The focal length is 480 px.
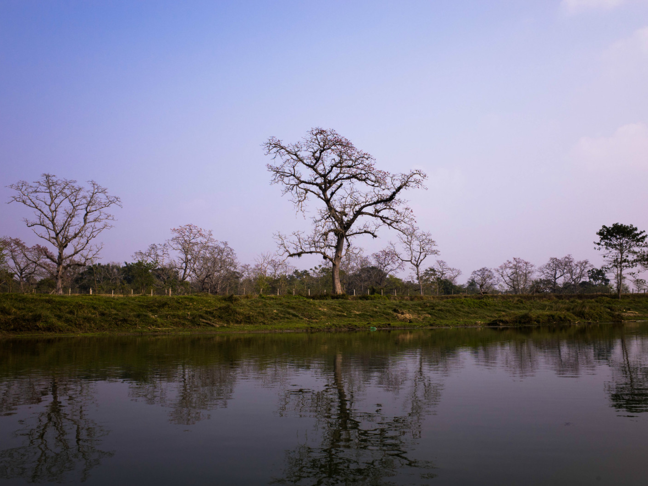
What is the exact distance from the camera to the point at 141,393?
1056cm

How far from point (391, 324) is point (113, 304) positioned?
793 inches

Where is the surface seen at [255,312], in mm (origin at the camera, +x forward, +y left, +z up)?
(35287, 5048, -5181)

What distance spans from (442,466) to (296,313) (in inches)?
1228

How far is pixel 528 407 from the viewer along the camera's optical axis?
29.4 ft

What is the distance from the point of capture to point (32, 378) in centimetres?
1226

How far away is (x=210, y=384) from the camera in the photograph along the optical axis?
11457 mm

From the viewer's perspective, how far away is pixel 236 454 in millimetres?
6442

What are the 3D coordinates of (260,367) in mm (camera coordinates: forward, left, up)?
(14608, 1936, -3802)

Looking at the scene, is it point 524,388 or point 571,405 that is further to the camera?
point 524,388

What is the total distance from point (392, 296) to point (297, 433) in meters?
43.3

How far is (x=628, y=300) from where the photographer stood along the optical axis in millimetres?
59717

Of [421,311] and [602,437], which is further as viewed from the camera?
[421,311]

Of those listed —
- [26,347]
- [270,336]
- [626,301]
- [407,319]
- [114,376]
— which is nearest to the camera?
[114,376]

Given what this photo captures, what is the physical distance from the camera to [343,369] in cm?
1375

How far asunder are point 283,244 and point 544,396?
128ft

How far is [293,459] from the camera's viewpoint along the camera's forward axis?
621 centimetres

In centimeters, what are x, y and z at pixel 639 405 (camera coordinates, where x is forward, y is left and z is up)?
(902, -600, -309)

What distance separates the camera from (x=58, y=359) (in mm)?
16395

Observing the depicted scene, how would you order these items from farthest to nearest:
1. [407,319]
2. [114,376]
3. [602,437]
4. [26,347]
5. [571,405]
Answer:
[407,319], [26,347], [114,376], [571,405], [602,437]

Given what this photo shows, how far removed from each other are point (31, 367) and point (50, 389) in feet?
14.5

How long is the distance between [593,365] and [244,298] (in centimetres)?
2950

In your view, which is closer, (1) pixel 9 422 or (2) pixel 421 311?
(1) pixel 9 422
